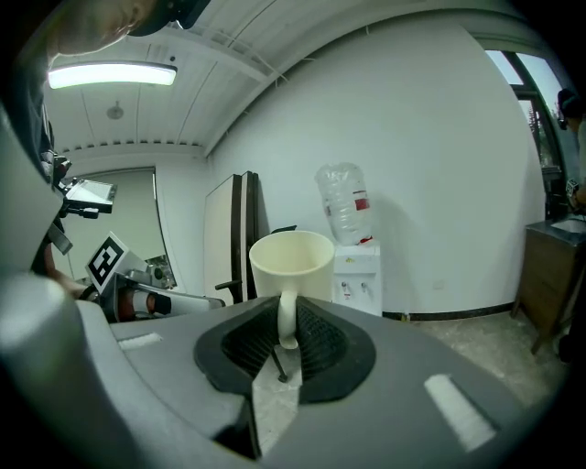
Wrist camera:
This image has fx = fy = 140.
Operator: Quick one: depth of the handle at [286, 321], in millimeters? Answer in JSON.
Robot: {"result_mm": 98}
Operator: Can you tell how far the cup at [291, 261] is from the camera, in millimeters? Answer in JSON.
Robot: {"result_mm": 144}
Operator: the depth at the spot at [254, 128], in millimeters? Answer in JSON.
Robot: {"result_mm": 1543}
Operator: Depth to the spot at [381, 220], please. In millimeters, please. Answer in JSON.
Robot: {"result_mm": 936}
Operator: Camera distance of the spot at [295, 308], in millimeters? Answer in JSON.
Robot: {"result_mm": 102}
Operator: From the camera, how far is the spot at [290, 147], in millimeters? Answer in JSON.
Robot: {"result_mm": 1290}
